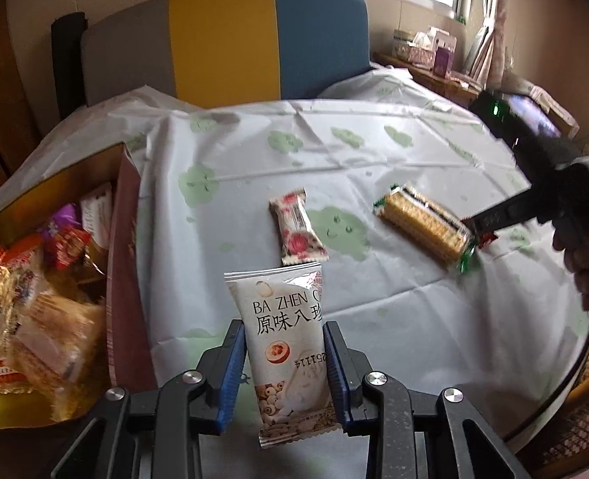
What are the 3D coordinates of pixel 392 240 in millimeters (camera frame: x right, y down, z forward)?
(85, 0, 215)

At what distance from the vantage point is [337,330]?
10.6cm

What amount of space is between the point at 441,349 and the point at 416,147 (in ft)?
1.01

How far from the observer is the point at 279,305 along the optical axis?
0.362ft

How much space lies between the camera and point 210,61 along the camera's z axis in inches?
28.12

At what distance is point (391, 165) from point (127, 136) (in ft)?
1.32

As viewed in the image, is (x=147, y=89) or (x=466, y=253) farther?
(x=147, y=89)

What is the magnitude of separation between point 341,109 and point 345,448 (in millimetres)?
464

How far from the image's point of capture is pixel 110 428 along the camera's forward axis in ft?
0.14

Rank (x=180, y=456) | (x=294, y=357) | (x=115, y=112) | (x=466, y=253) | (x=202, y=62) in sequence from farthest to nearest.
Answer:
(x=202, y=62), (x=115, y=112), (x=466, y=253), (x=294, y=357), (x=180, y=456)

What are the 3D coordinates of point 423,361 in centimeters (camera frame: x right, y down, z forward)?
(8.5, 7.7, 14.2)

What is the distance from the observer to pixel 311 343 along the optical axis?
102 millimetres

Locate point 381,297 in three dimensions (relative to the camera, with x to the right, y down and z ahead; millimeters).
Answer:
(62, 40, 175)

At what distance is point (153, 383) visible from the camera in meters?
0.12

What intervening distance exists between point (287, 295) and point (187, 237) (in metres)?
0.12

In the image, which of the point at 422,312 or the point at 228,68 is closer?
the point at 422,312

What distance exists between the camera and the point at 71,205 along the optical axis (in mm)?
196

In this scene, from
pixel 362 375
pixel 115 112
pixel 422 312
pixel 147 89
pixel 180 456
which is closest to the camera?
pixel 180 456

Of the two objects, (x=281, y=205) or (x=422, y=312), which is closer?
(x=422, y=312)

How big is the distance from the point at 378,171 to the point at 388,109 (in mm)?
254

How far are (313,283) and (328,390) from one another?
48 millimetres

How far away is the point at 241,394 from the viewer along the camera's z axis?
4.93 inches

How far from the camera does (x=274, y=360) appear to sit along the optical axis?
9.8cm
